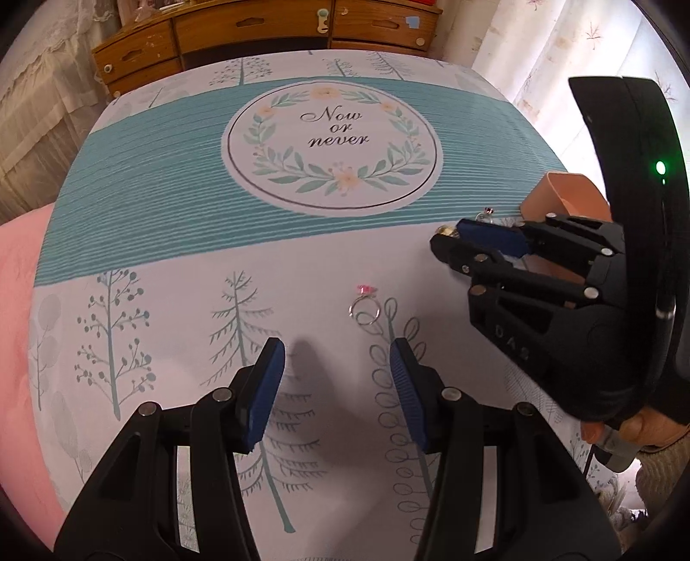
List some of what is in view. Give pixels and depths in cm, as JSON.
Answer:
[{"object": "pink stone", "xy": [365, 304], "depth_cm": 15.4}, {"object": "tablecloth", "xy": [172, 181], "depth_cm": 18.0}]

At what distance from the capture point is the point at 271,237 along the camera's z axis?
0.166 m

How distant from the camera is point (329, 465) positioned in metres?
0.115

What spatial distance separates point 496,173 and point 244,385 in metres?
0.273

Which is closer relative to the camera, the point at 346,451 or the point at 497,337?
the point at 497,337

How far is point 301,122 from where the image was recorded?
217 mm

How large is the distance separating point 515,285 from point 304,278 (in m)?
0.115

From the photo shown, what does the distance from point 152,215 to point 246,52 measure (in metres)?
0.805

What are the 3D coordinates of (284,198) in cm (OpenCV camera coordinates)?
(-3.7, -5.1, 18.0)

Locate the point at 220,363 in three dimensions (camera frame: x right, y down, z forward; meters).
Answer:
(-0.066, 0.052, 0.132)

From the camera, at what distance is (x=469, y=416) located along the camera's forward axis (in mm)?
62

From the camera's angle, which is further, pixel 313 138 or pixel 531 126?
pixel 531 126

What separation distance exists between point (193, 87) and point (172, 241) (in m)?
0.248

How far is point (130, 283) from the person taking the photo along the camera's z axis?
5.66 inches

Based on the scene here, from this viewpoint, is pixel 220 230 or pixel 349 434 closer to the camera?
pixel 349 434

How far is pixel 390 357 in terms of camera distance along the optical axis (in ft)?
0.398

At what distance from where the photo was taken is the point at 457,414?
64 millimetres

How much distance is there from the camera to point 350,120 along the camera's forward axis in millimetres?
224
